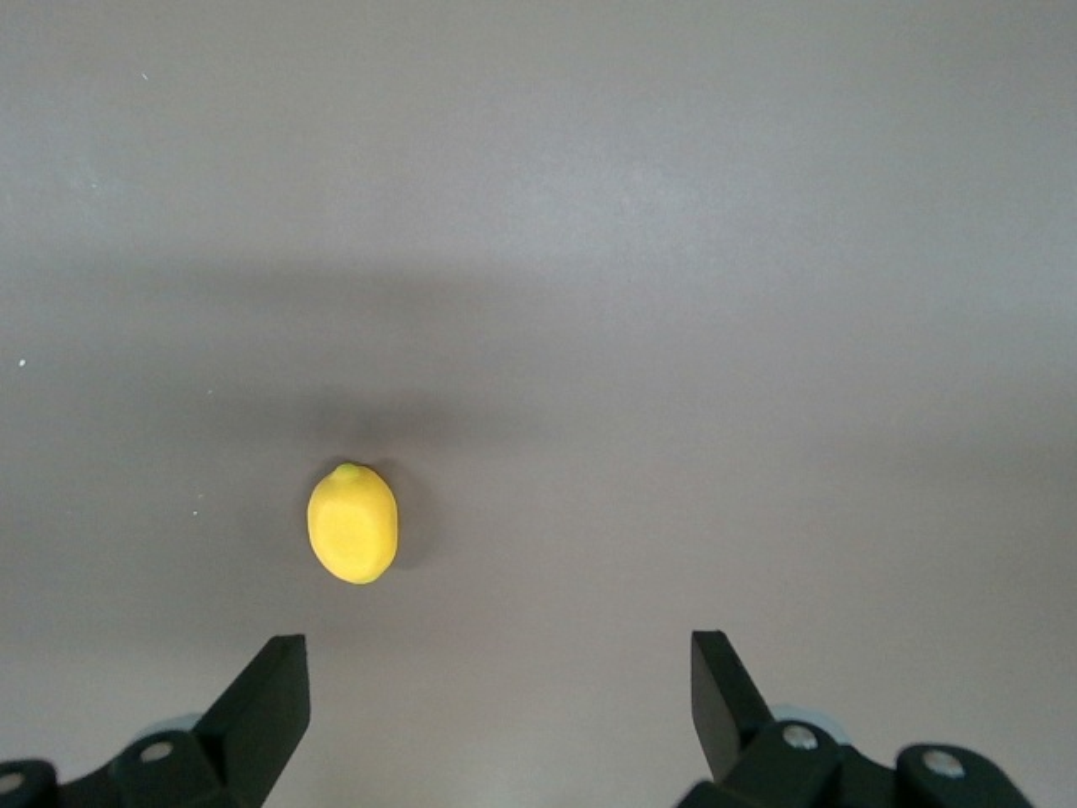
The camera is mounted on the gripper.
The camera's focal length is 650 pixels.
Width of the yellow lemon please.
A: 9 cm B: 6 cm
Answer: B: 6 cm
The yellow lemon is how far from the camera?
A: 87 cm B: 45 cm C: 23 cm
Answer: B: 45 cm
